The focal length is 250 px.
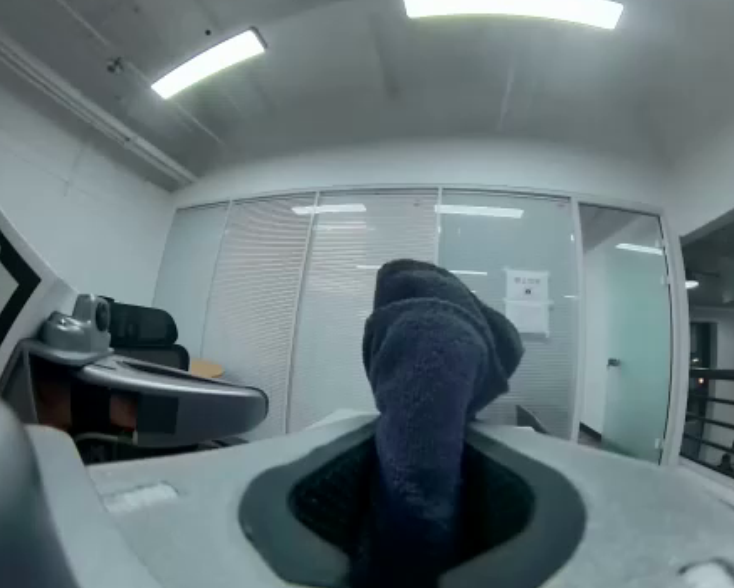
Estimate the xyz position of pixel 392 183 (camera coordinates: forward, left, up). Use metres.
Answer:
(2.101, -0.201, 0.958)

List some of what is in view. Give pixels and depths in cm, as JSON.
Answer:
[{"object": "dark cloth", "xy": [432, 355], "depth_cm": 8.8}]

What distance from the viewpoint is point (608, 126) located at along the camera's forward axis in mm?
1577

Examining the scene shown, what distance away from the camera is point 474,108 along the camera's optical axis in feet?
6.637

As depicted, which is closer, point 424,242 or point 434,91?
point 424,242

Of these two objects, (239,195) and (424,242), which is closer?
(424,242)

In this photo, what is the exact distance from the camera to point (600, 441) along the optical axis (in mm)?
1942

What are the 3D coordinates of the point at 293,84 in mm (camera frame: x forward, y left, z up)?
(2443, 934, 2377)

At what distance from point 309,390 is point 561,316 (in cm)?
203.8

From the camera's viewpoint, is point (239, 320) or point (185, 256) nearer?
point (239, 320)

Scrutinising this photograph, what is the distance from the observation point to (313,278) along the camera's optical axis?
2171 millimetres

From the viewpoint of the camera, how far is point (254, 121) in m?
2.867

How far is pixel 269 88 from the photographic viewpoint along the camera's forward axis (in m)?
2.486

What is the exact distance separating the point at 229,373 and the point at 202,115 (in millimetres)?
3270

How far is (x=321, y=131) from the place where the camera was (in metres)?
2.484

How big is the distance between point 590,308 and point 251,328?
11.206 ft

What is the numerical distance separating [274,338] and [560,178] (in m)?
2.842

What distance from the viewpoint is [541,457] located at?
5.5 centimetres
